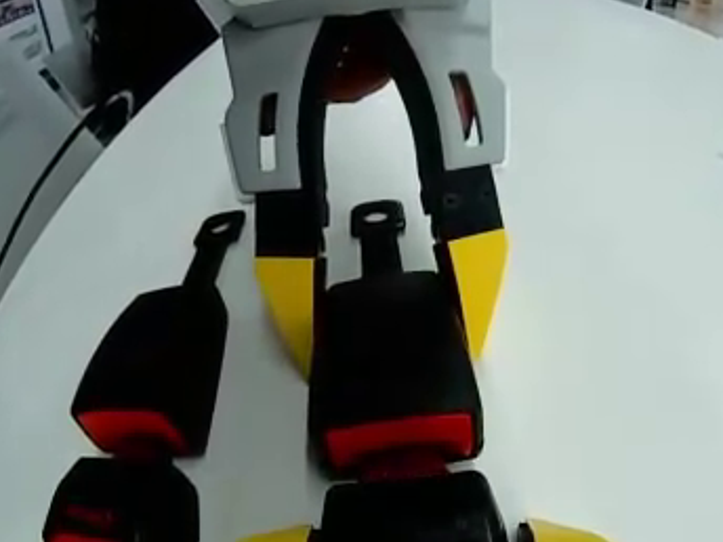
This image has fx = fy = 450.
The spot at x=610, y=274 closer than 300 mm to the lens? Yes.
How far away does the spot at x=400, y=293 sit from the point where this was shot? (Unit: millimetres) Roughly 153 mm.
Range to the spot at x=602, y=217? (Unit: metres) Roughly 0.218 m.
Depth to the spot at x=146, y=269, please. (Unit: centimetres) Roughly 24.0 cm.
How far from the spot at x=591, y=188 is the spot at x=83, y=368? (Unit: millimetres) Roughly 299 mm.
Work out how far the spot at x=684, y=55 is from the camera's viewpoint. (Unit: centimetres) Roughly 54.0 cm.
